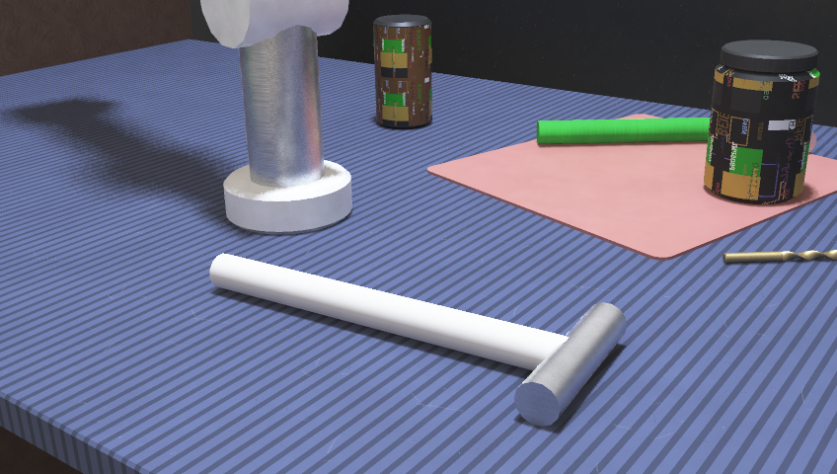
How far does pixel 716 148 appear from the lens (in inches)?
32.17

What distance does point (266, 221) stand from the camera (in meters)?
0.77

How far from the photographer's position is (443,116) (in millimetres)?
1122

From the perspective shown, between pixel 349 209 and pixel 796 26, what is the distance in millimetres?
724

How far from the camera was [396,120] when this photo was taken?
1060mm

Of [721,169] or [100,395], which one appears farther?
[721,169]

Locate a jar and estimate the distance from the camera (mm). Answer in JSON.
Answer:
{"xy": [761, 120], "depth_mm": 779}

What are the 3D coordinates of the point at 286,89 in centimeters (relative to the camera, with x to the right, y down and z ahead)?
(-10.6, -11.9, 74.7)

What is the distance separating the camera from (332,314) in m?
0.62

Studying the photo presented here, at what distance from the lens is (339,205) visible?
0.79 metres

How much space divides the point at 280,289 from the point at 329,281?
36mm

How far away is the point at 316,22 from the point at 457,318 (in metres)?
0.30

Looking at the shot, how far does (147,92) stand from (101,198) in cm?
44.1

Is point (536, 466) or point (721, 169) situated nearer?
point (536, 466)

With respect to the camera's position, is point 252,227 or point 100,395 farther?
point 252,227

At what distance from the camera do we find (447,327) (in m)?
0.57

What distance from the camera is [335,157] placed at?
97.2cm

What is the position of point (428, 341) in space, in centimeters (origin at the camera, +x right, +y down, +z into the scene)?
(0.7, 6.6, 58.4)
